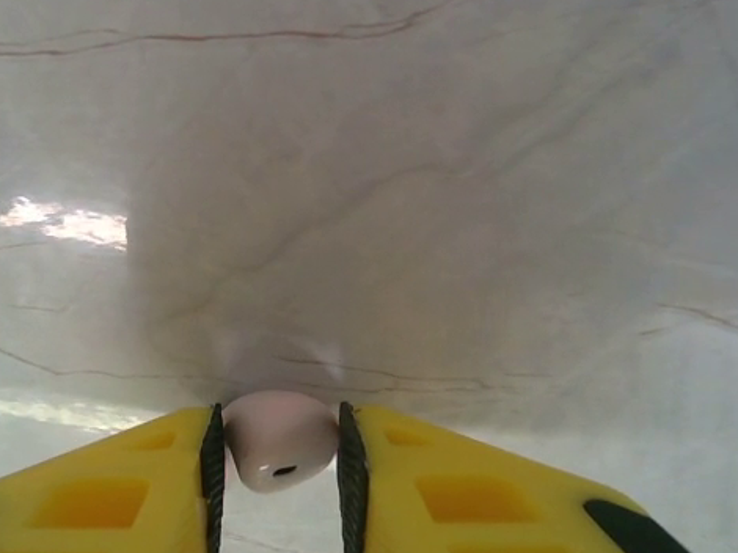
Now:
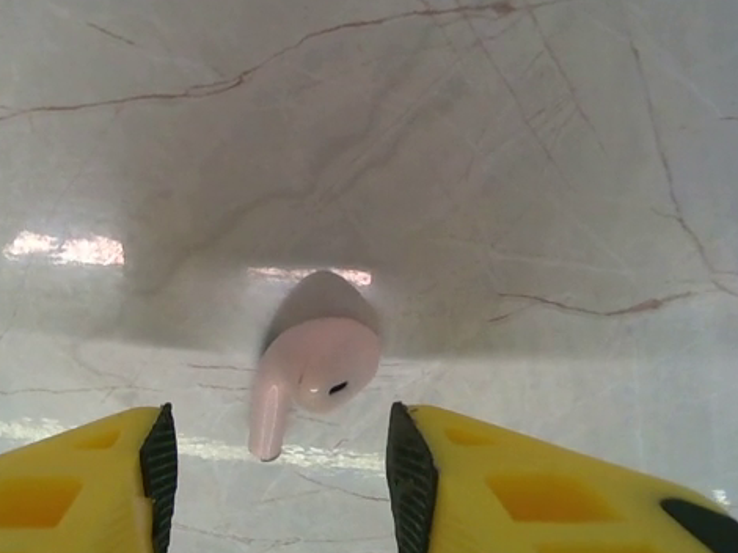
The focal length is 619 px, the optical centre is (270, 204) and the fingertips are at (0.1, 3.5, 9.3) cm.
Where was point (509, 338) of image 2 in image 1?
[658, 355]
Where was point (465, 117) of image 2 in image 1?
[668, 91]
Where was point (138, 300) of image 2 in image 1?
[235, 278]
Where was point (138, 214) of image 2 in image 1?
[255, 176]
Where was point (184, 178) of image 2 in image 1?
[318, 137]
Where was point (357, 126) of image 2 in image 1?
[537, 92]
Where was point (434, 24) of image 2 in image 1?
out of view
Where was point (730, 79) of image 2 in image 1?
out of view
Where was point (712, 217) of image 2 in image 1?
out of view
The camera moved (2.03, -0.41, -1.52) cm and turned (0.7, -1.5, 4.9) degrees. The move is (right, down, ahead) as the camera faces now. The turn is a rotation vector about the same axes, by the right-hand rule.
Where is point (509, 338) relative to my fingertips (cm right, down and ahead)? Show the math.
Same point in image 1: (658, 355)
Lens distortion: small
Without the rotation = (658, 355) rotated by (-0.7, 1.5, -4.9) degrees = (694, 331)
Shift in x = 694 - 509 = 185 px
Pixels from centre = 694 - 270 = 424 px
Depth = (focal length * move right - pixels from centre * move ahead) / shift = (619 * 2.03 - 424 * (-1.52)) / 185 = (1256.57 - (-644.48)) / 185 = 1901.05 / 185 = 10.3 cm
Right of the camera = (x - centre x) * depth / focal length = (509 - 270) * 10.3 / 619 = 4.0 cm
Down from the camera = (y - centre y) * depth / focal length = (338 - 204) * 10.3 / 619 = 2.2 cm
Offset = (right, down, depth) - fingertips = (4.0, 2.2, 10.3) - (0.1, 3.5, 9.3) = (3.9, -1.3, 1.0) cm
Between the fingers? maybe
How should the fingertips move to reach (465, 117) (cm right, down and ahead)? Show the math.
Same point in image 1: (668, 91)
Lens distortion: small
Without the rotation = (668, 91) rotated by (-0.7, 1.5, -4.9) degrees = (679, 62)
Shift in x = 679 - 465 = 214 px
Pixels from centre = 679 - 270 = 409 px
Depth = (focal length * move right - pixels from centre * move ahead) / shift = (619 * 2.03 - 409 * (-1.52)) / 214 = (1256.57 - (-621.68)) / 214 = 1878.25 / 214 = 8.8 cm
Right of the camera = (x - centre x) * depth / focal length = (465 - 270) * 8.8 / 619 = 2.8 cm
Down from the camera = (y - centre y) * depth / focal length = (117 - 204) * 8.8 / 619 = -1.2 cm
Offset = (right, down, depth) - fingertips = (2.8, -1.2, 8.8) - (0.1, 3.5, 9.3) = (2.7, -4.7, -0.5) cm
Between the fingers? no
